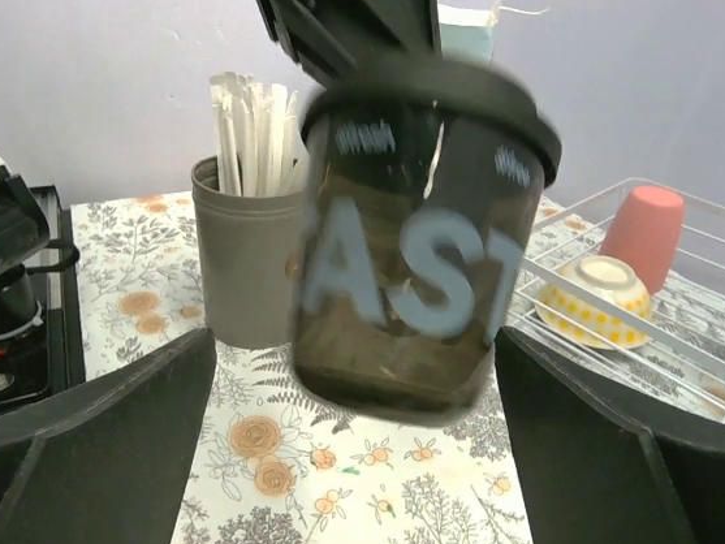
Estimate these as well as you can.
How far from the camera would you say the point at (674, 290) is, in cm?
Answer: That's 63.9 centimetres.
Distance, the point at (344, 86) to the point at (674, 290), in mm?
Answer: Close to 636 millimetres.
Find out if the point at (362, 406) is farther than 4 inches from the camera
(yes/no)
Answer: yes
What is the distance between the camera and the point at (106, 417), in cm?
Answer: Maybe 8.5 centimetres.
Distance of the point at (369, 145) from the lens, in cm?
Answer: It's about 14.4 centimetres away.
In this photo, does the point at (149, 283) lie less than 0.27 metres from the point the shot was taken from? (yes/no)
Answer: no
